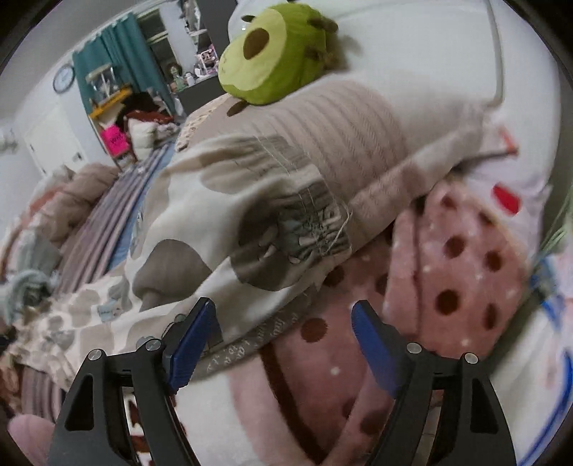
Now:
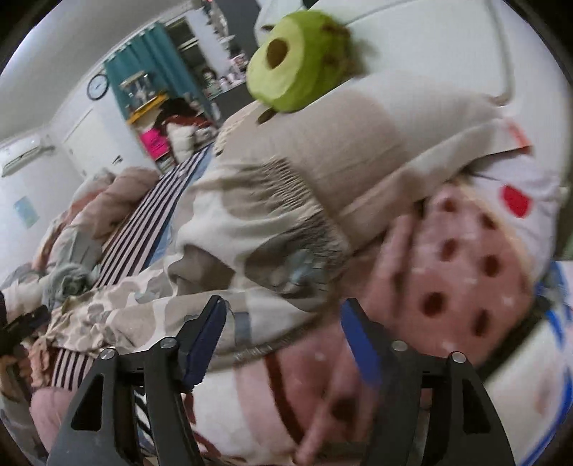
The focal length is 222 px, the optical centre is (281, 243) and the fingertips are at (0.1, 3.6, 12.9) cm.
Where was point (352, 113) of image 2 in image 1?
[351, 102]
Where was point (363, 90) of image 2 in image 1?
[359, 82]
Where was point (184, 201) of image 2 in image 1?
[156, 189]
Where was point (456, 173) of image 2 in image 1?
[449, 171]
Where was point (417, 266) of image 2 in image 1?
[426, 264]
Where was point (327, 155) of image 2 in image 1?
[327, 143]
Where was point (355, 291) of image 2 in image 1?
[363, 293]
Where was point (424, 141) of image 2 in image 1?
[426, 136]
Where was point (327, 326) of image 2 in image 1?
[339, 333]
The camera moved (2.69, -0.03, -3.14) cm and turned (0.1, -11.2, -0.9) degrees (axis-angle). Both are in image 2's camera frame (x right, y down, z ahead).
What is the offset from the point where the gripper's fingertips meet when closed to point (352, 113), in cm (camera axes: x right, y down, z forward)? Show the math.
In image 1: (351, 102)
Lens distortion: large, but it has little effect on this depth
With the camera's turn undone = (351, 102) rotated by (-0.1, 11.2, 0.9) degrees = (405, 92)
Disparity in x = 405 − 352 = 53 px
Pixels from centre = 405 − 281 = 124 px
Depth = (focal length × move right − pixels from centre × move ahead) ÷ disparity = (222 × 2.69 − 124 × (-3.14)) ÷ 53 = (597.18 − (-389.36)) ÷ 53 = 986.54 ÷ 53 = 18.6 cm
Right of the camera ≈ 7.2 cm
Down from the camera ≈ -13.1 cm
From the fingertips = (right, down, depth) − fingertips = (7.2, -13.1, 18.6) − (0.1, 3.6, 12.9) = (7.1, -16.7, 5.7) cm
Would the fingertips close on that exact spot? no
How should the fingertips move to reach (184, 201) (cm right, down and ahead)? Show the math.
In image 1: (156, 189)
Lens distortion: too large to triangulate
Depth by eye ≈ 21.7 cm
Right of the camera ≈ -10.3 cm
Down from the camera ≈ -4.5 cm
From the fingertips = (right, down, depth) − fingertips = (-10.3, -4.5, 21.7) − (0.1, 3.6, 12.9) = (-10.4, -8.1, 8.8) cm
Would the fingertips close on that exact spot? no
